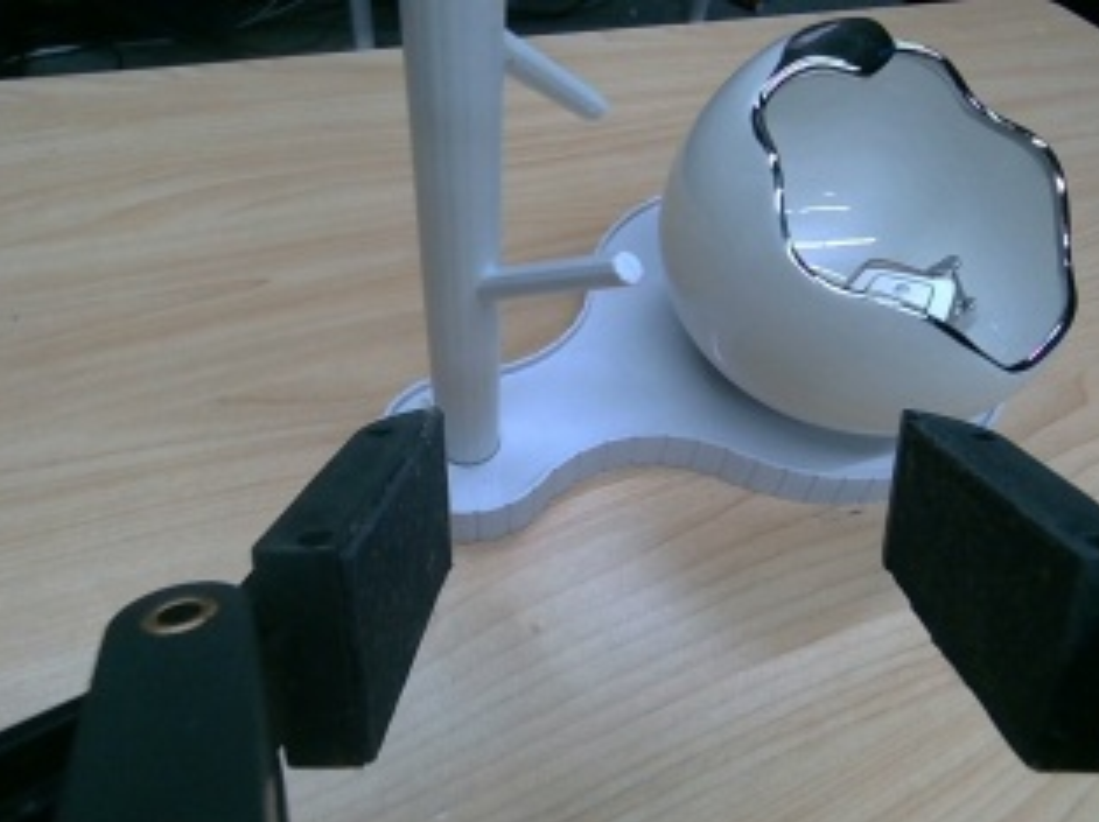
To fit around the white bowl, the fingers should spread 12 cm.
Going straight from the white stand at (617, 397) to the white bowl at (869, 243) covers 11 cm.
